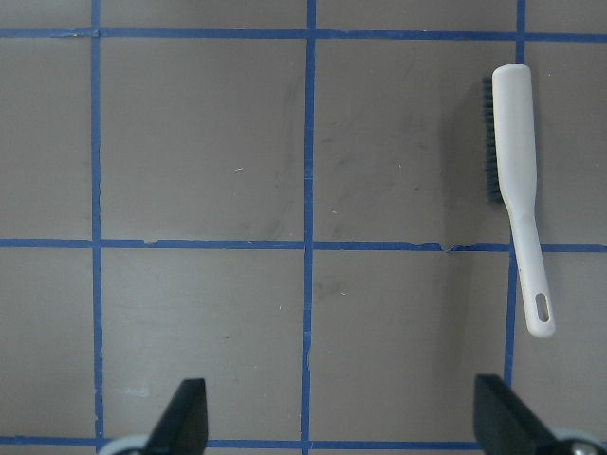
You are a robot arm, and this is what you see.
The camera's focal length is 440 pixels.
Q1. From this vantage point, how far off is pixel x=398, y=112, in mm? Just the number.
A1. 497

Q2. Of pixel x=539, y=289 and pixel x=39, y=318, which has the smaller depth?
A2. pixel x=539, y=289

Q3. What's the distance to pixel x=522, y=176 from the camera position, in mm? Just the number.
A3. 452

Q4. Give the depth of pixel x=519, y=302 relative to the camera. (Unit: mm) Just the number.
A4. 511

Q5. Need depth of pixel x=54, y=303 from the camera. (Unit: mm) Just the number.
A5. 512

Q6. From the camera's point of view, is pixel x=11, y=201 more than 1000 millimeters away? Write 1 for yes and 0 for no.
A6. 0

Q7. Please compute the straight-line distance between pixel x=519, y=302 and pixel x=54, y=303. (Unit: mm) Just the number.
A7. 541

